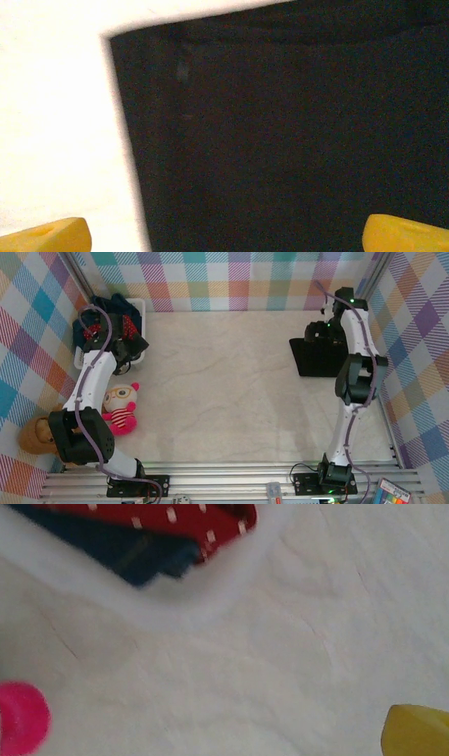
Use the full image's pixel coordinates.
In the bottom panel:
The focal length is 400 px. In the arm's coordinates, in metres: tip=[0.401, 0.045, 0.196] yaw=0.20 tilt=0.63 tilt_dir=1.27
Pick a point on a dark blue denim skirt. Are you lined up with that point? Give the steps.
Dark blue denim skirt: pixel (149, 552)
Where the gripper would land if lowered straight down: (89, 654)
Gap right in the picture ≈ 0.006 m
Gap up in the picture ≈ 0.049 m
Picture right, in the arm's axes = (cos(yaw), sin(yaw)) = (cos(0.20), sin(0.20)) = (0.980, 0.199)
Picture up, in the arm's axes = (-sin(yaw), cos(yaw)) = (-0.199, 0.980)
Move = gap right × picture right + gap up × picture up = 0.006 × (0.980, 0.199) + 0.049 × (-0.199, 0.980) = (-0.004, 0.049) m
Target = tip + move = (0.401, 0.045) + (-0.004, 0.049) = (0.397, 0.094) m
Distance to move = √((-0.004)² + 0.049²) = 0.049 m
Lined up (within 0.02 m)? 0.049 ≥ 0.02, so no
